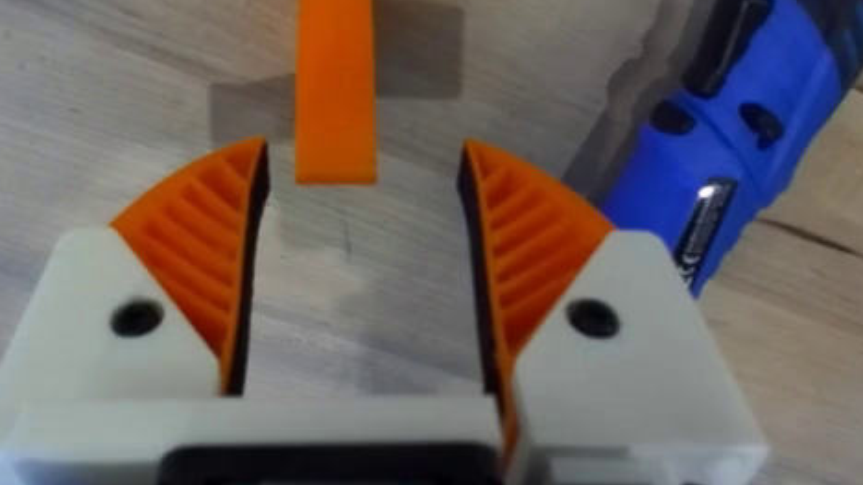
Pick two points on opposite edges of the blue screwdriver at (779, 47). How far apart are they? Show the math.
Physical size: about 5.0 cm
Edges: (712, 4), (847, 91)
Apparent size = sqrt((847 - 712)^2 + (91 - 4)^2) = 161 px
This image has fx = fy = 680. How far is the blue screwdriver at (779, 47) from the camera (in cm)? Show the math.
Distance = focal length * physical size / apparent size = 680 * 5.0 / 161 = 21.1 cm
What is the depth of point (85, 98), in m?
0.246
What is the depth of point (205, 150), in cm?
25.6
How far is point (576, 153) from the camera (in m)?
0.263
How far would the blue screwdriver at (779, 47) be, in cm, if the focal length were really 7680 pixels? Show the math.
Distance = focal length * physical size / apparent size = 7680 * 5.0 / 161 = 238.5 cm
